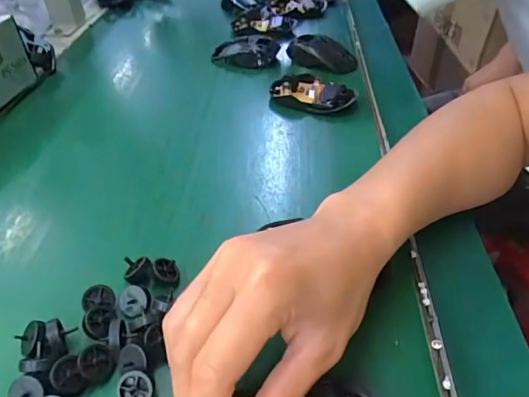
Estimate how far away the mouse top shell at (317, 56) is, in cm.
53.4
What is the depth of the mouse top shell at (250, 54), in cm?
54.6
